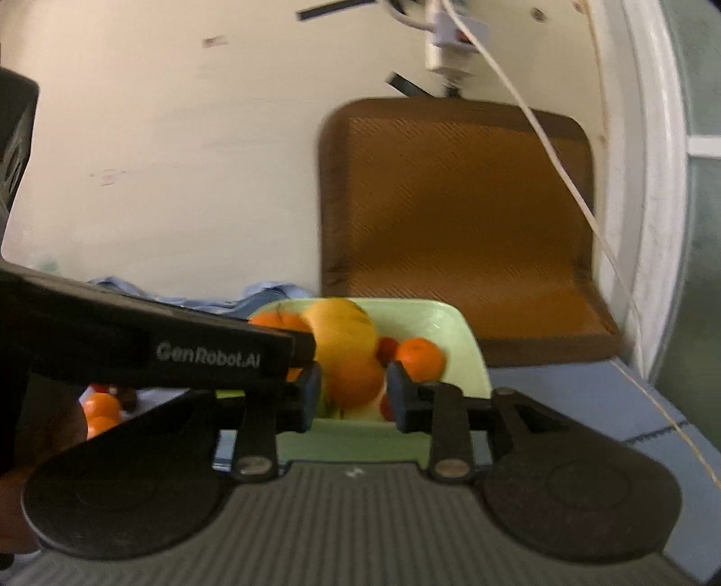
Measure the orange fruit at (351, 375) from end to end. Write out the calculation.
Real span ≈ 3.6 cm
Endpoints: (341, 360), (369, 402)
Apparent span = √((369 − 341)² + (402 − 360)²) = 50 px
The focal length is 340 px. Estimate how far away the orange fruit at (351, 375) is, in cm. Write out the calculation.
Depth = focal length × real span / apparent span = 340 × 3.6 / 50 = 24.5 cm
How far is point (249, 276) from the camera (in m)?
0.43
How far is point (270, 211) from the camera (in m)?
0.40
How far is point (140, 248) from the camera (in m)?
0.43
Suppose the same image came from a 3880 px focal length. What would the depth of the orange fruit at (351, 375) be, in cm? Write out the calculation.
Depth = focal length × real span / apparent span = 3880 × 3.6 / 50 = 279.4 cm
